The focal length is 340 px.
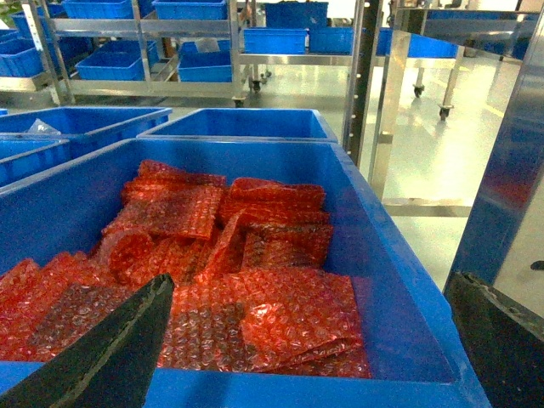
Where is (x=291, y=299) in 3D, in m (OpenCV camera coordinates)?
(0.011, 0.071, 0.272)

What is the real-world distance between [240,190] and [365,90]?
48.0cm

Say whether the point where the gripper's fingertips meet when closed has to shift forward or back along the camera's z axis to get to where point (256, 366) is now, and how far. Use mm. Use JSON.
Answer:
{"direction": "forward", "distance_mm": 125}

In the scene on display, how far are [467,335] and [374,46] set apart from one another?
0.783m

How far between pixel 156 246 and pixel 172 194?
131mm

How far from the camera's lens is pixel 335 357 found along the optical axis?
24.3 cm

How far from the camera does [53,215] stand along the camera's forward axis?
370 millimetres

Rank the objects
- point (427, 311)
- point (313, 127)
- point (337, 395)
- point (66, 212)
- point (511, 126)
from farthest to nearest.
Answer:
point (313, 127), point (66, 212), point (511, 126), point (427, 311), point (337, 395)

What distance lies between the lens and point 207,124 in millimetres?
1004

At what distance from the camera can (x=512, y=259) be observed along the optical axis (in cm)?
21.9

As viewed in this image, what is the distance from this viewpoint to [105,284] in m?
0.305

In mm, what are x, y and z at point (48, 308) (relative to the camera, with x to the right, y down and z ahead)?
(-169, 73, 252)

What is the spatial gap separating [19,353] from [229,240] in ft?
0.689

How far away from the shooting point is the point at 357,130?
2.750ft

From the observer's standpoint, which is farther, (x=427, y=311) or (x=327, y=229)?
(x=327, y=229)

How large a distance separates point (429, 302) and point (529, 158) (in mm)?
104

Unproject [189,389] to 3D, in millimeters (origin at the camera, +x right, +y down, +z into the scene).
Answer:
(-32, 66, 126)

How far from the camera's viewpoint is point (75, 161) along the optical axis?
41.3 cm

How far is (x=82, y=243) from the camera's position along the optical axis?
41.7 cm

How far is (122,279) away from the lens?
324 mm

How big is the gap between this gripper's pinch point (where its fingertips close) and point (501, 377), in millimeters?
52

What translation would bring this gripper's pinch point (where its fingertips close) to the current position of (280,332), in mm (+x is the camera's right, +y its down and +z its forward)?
(-7, 65, 144)

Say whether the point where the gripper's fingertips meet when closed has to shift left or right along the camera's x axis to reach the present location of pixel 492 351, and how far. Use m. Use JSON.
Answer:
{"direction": "right", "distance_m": 0.044}

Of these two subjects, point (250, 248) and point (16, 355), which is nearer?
point (16, 355)

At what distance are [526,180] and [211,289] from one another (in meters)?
0.243

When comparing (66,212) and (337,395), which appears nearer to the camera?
(337,395)

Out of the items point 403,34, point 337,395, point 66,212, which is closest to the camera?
point 337,395
